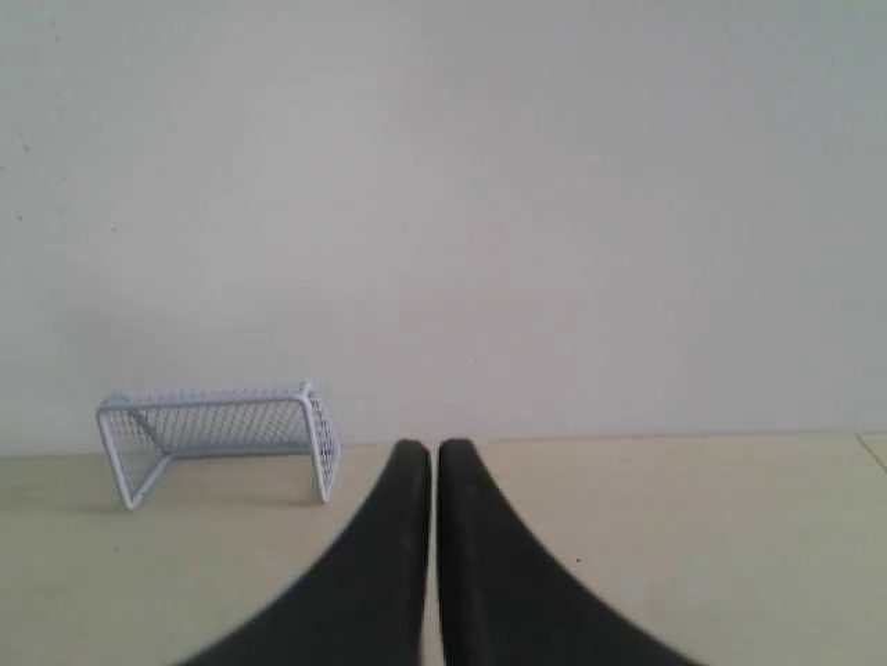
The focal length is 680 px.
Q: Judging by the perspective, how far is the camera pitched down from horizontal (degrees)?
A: 26 degrees
